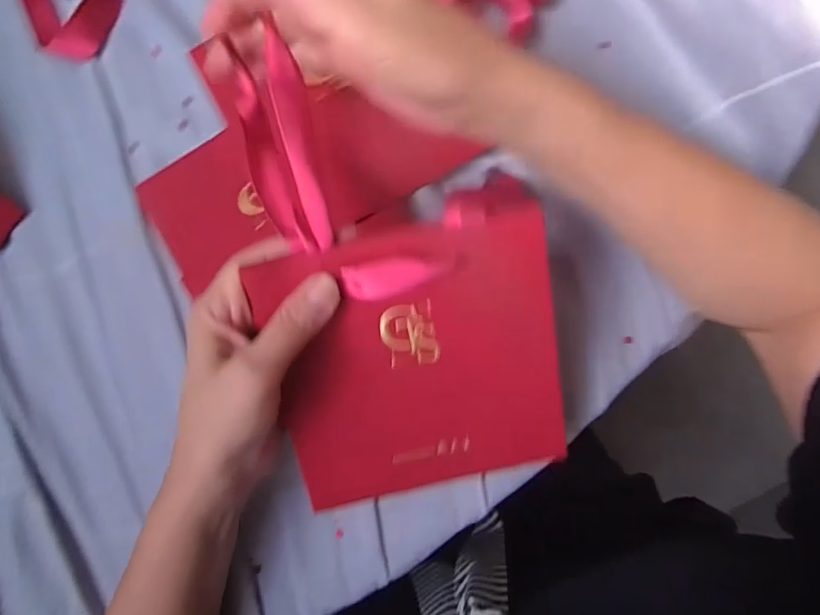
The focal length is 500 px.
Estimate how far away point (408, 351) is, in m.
0.242
